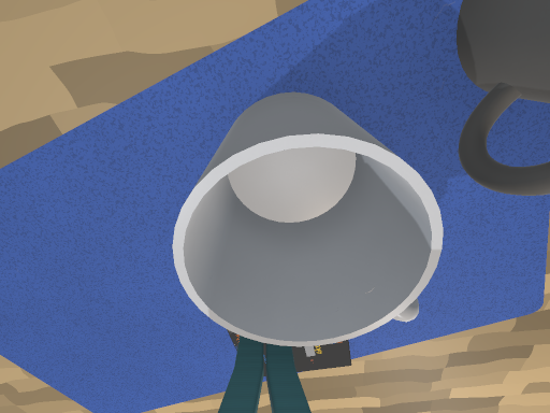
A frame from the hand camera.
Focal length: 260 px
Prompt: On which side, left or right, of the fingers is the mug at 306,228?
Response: Right

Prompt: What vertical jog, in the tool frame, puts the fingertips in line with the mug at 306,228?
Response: 2.0 cm up

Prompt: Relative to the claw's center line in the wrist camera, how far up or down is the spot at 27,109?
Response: 8.4 cm up

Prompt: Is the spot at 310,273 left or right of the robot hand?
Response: Right

